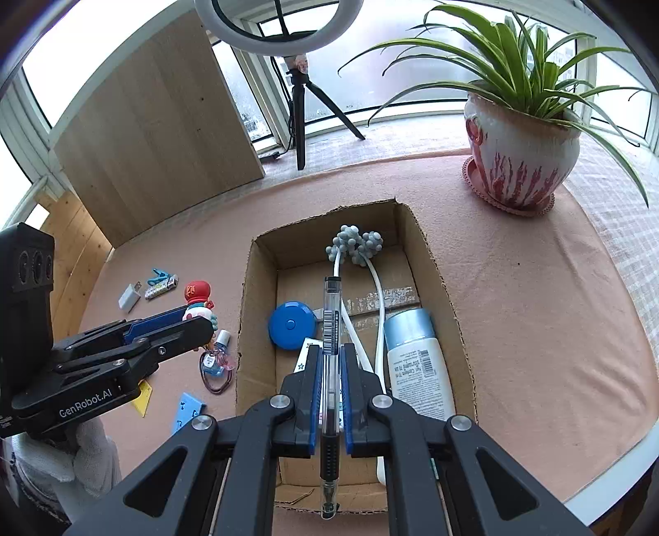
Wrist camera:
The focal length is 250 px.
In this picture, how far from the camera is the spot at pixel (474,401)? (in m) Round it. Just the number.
0.13
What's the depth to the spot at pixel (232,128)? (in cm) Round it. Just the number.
38
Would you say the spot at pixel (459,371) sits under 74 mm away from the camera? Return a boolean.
False
